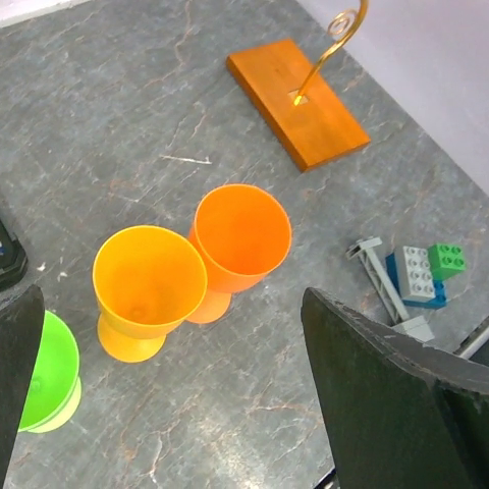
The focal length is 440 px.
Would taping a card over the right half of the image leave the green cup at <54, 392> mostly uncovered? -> yes
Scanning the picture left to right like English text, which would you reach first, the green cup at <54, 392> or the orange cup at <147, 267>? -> the green cup
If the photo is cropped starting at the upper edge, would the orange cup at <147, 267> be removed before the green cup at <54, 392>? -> yes
